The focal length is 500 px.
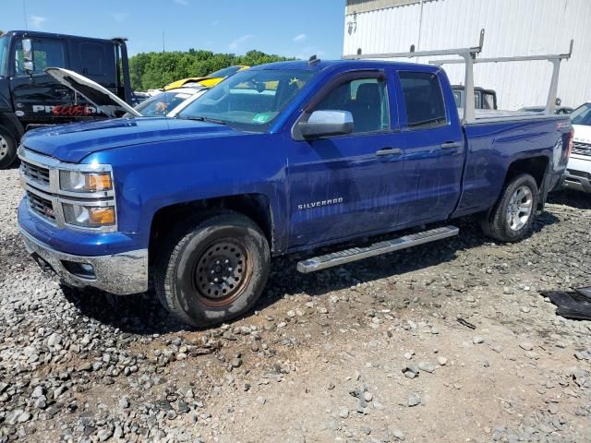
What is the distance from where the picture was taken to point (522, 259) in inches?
215

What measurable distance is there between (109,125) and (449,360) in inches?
119

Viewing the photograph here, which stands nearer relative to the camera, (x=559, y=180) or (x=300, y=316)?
(x=300, y=316)

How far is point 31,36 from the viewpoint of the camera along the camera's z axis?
9359mm

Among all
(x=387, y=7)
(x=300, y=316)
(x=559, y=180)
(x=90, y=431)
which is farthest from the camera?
(x=387, y=7)

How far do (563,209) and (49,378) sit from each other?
7.42 meters

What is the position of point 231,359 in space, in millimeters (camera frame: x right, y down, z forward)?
(-431, 926, 3363)

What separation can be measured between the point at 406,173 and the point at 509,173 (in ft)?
6.50

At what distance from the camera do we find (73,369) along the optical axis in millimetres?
3150

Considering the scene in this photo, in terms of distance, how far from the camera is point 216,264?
364 cm

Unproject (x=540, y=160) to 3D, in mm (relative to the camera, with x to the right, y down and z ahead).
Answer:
(2933, -735, 5996)

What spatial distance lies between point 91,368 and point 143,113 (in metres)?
5.70

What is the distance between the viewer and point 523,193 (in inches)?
233

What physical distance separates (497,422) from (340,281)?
201 cm

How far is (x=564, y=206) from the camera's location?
8.01m

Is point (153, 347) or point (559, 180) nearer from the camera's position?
point (153, 347)

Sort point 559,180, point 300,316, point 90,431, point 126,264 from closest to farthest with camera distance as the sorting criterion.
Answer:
point 90,431 < point 126,264 < point 300,316 < point 559,180

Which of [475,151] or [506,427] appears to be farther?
[475,151]

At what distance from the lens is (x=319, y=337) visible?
3680 mm

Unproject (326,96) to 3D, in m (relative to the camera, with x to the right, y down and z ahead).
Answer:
(0.25, -1.00, 4.01)

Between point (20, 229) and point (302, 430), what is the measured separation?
2495 millimetres

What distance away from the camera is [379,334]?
376 cm

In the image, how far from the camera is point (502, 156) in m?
5.34
